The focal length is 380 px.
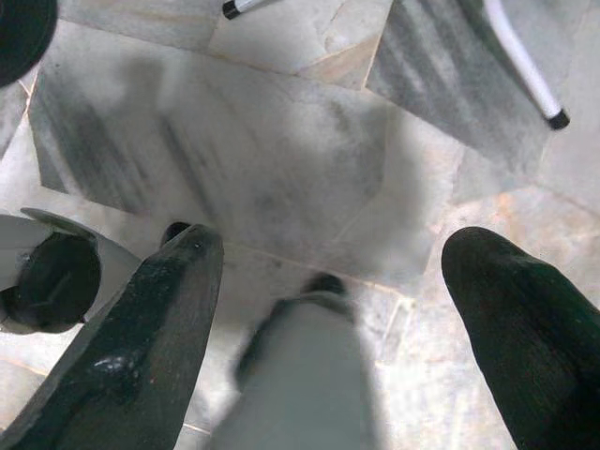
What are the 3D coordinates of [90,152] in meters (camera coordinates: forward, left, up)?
(0.674, 0.368, 0.120)

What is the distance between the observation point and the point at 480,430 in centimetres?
61.1

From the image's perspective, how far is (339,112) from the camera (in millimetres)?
654

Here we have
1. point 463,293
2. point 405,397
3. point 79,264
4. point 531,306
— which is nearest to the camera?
point 531,306

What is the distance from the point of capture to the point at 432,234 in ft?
2.077

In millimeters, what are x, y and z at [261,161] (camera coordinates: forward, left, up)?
(655, 65, 100)

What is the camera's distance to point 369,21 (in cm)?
66.2

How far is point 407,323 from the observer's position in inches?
24.65

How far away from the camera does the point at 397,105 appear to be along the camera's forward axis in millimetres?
650

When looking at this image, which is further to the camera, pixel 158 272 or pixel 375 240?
pixel 375 240

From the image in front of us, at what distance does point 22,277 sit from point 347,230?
1.494ft

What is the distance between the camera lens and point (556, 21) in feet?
2.110

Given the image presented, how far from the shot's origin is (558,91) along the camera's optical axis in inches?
25.08

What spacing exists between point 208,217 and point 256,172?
0.111 meters

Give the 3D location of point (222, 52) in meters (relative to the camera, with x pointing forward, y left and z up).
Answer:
(0.670, 0.134, 0.293)

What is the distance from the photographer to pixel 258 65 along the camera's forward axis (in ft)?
2.182

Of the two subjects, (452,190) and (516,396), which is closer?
(516,396)

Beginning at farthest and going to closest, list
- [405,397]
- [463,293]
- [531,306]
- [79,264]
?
1. [405,397]
2. [79,264]
3. [463,293]
4. [531,306]

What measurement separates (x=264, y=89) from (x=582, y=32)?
54.1 centimetres

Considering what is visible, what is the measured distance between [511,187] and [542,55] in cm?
22.9

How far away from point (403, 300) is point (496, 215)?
20.9cm

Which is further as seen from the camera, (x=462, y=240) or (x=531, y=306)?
(x=462, y=240)

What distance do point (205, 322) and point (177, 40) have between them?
27.77 inches
